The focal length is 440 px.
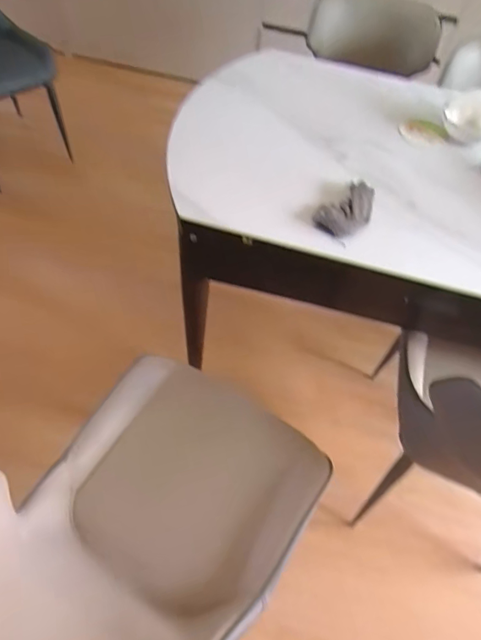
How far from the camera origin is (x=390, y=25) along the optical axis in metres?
1.534

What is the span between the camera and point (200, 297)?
1.033m

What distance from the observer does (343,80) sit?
1232mm

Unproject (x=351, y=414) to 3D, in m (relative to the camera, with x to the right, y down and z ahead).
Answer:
(0.373, 0.313, 1.464)

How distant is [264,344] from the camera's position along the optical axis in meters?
1.580

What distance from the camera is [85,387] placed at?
1.449 metres

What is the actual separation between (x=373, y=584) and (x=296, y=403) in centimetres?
55.2

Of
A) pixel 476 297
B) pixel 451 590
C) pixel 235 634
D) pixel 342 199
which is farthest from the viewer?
pixel 451 590

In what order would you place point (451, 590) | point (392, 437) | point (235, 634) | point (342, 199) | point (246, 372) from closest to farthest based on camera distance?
point (235, 634) < point (342, 199) < point (451, 590) < point (392, 437) < point (246, 372)

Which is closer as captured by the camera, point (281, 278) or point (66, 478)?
point (66, 478)

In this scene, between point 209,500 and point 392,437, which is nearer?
point 209,500

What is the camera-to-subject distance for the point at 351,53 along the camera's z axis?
1.627 m

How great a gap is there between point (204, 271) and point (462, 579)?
3.475 feet

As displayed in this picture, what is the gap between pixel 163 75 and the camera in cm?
248.1

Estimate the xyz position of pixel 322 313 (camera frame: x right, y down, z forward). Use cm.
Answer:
(29.0, -2.4, 152.9)

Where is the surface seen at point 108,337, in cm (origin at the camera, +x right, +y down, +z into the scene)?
(-46.4, 5.9, 155.1)

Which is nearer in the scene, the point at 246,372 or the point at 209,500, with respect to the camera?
the point at 209,500

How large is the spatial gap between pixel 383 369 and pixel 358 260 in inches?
29.87

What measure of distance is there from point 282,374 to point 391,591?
2.273 feet

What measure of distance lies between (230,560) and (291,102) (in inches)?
45.59

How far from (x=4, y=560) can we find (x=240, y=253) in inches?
24.55

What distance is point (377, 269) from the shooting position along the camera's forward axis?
837 millimetres

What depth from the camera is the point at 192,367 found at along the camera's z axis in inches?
42.04
